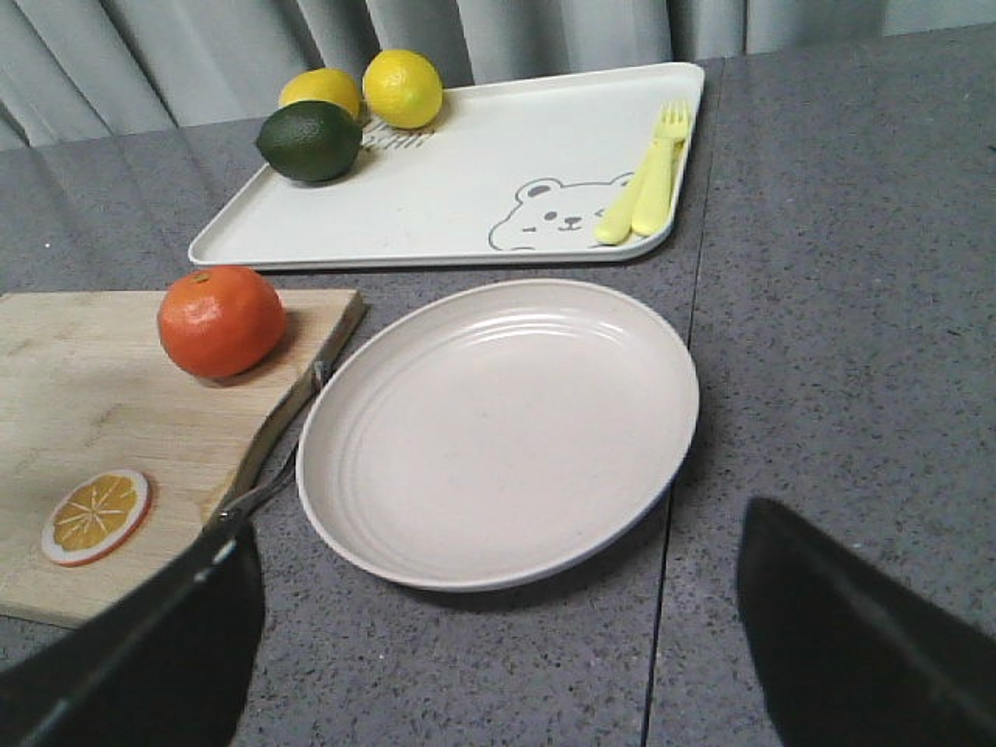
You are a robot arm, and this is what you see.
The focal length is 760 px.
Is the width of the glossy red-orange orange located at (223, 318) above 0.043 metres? Yep.
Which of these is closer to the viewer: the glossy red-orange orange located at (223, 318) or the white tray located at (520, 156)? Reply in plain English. Of the glossy red-orange orange located at (223, 318) and the white tray located at (520, 156), nearest the camera position is the glossy red-orange orange.
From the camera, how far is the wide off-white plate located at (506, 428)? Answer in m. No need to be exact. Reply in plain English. The depth at the wide off-white plate located at (506, 428) is 0.39 metres.
